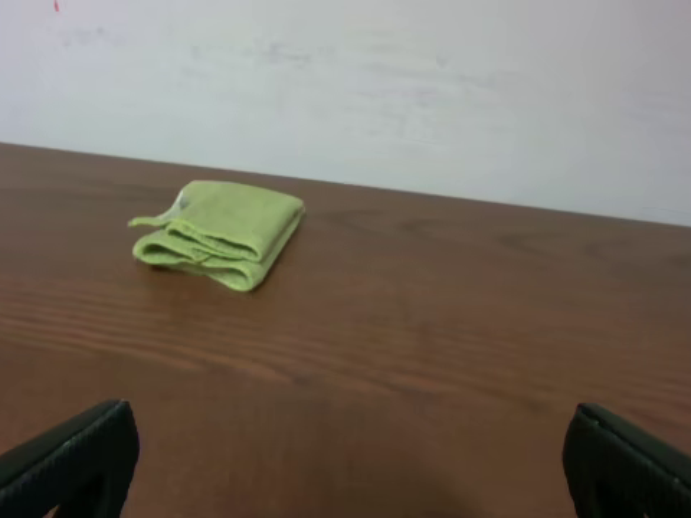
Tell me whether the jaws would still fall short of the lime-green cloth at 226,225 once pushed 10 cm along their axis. yes
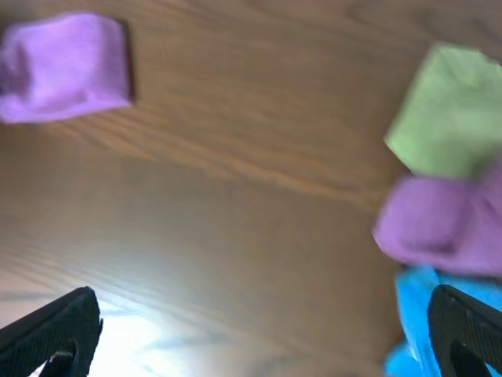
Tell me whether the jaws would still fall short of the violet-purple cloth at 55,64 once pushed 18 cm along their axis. yes
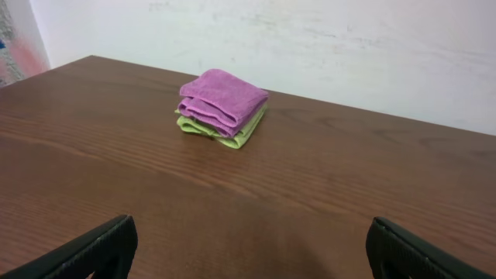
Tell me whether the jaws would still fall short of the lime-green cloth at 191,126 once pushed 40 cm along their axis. no
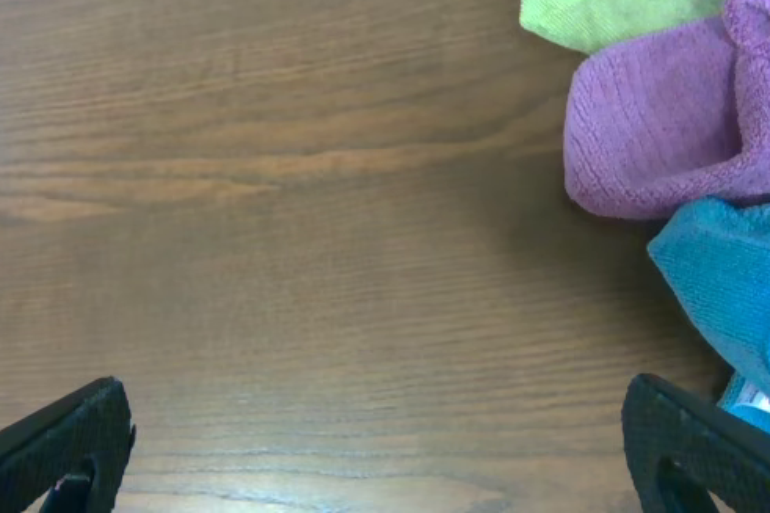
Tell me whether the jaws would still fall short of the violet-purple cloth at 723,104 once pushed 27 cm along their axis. no
